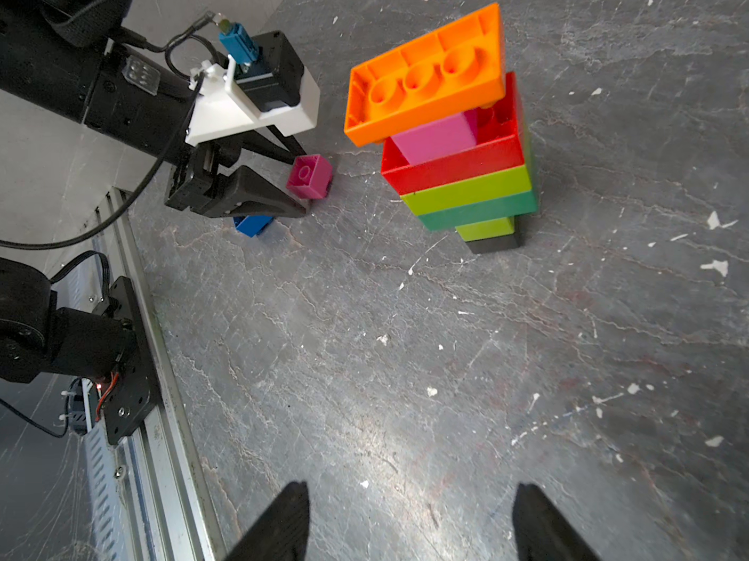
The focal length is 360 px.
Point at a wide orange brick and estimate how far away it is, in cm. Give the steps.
Pixel: (427, 73)
Edges: (345, 121), (504, 48)
Size in the image = √((504 − 345)² + (121 − 48)²) = 175 px
Physical size ≈ 6.5 cm
Distance from the camera = focal length × physical size ÷ size in the image = 360 × 6.5 ÷ 175 = 13.4 cm
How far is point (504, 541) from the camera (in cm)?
19.3
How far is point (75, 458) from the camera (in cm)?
39.5
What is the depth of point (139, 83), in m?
0.237
